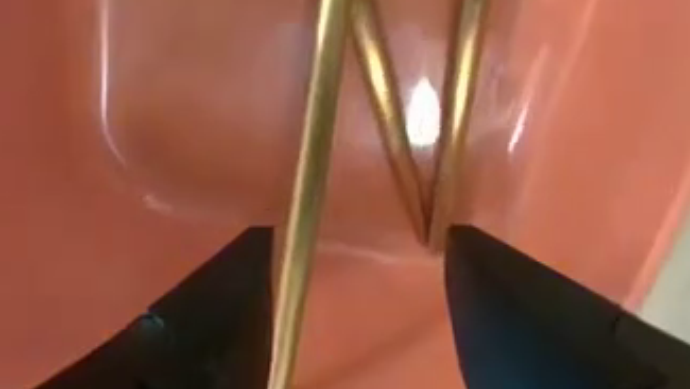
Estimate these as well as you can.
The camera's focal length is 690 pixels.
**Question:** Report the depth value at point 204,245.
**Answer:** 0.178 m

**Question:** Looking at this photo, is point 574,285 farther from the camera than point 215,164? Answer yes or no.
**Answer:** no

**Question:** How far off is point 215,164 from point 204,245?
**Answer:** 0.021 m

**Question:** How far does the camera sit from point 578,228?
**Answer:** 0.147 m

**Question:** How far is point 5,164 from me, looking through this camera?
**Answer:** 0.147 m

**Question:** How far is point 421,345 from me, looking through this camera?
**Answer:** 0.167 m

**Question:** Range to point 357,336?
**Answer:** 0.167 m

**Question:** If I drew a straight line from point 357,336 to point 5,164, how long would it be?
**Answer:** 0.089 m

